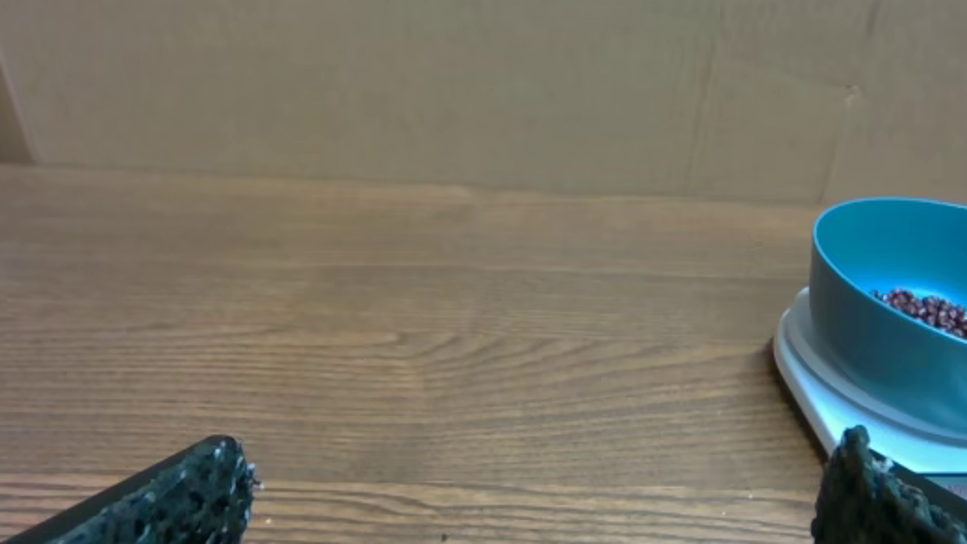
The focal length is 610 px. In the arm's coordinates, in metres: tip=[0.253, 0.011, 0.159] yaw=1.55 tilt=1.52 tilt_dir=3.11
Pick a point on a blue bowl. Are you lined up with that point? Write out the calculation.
Blue bowl: at (956, 253)
Going straight down, the gripper lands: below the image
Error right in the image ≈ 0.272 m
Error up in the image ≈ 0.267 m
Image right, in the arm's axes = (cos(yaw), sin(yaw)) = (cos(1.55), sin(1.55)) = (0.021, 1.000)
Image up, in the arm's axes = (-sin(yaw), cos(yaw)) = (-1.000, 0.021)
Move = error right * image right + error up * image up = 0.272 * (0.021, 1.000) + 0.267 * (-1.000, 0.021) = (-0.261, 0.278) m
Goal = tip + move = (0.253, 0.011) + (-0.261, 0.278) = (-0.008, 0.289) m
Distance to move = sqrt((-0.261)^2 + 0.278^2) = 0.381 m
Lined up (within 0.02 m)? 0.381 >= 0.02, so no
